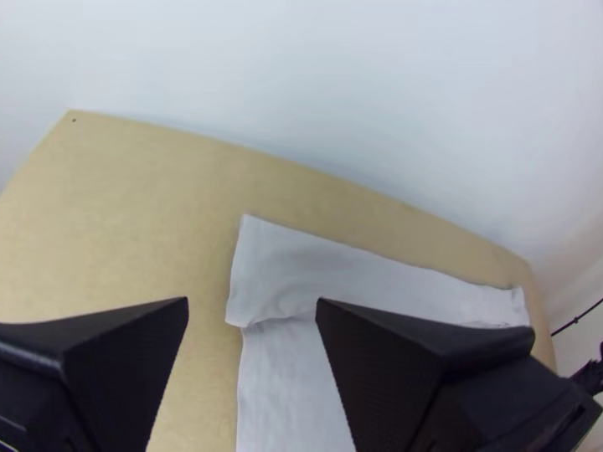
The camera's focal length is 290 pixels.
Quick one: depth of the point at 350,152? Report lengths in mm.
Roughly 455 mm.

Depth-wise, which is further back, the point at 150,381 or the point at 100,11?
It's the point at 100,11.

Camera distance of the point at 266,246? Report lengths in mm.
319 mm, roughly.

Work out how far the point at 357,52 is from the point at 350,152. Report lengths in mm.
Just about 170 mm.

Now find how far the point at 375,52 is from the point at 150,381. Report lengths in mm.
~399 mm

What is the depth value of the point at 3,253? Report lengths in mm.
I'd estimate 167 mm.

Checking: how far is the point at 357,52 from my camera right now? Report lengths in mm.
Depth: 320 mm.

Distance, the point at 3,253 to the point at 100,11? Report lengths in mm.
Around 308 mm.

